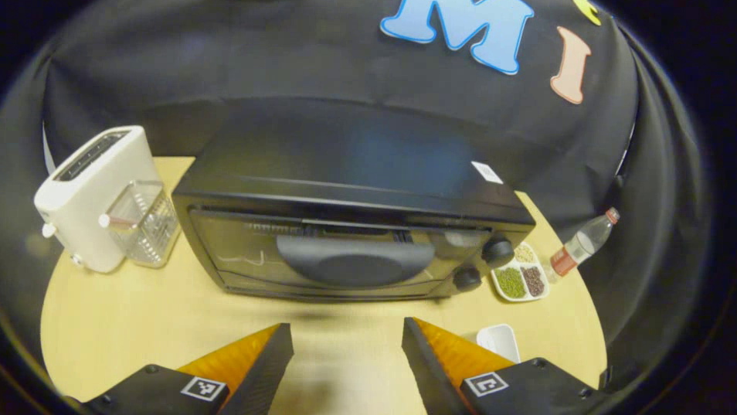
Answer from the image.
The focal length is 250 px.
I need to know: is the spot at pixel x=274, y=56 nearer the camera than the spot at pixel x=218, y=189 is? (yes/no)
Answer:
no
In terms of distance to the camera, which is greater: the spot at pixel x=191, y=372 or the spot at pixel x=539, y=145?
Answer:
the spot at pixel x=539, y=145
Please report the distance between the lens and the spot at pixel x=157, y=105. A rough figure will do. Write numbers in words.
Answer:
thirty-five centimetres
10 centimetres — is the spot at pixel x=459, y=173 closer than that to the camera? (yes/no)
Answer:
no
